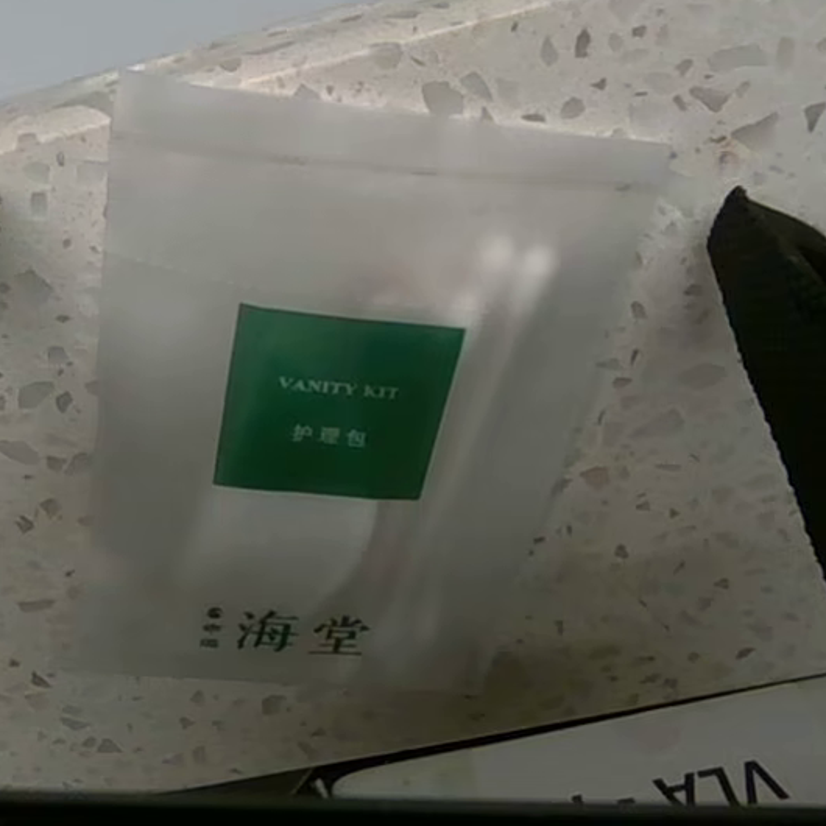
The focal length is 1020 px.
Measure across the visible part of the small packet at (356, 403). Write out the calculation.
Actual size ≈ 6.7 cm
Edges: (99, 370), (572, 431)
Size in pixels = √((572 - 99)² + (431 - 370)²) = 477 px
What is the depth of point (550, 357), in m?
0.138
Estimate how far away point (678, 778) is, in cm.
28.1
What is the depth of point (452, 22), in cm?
12.0
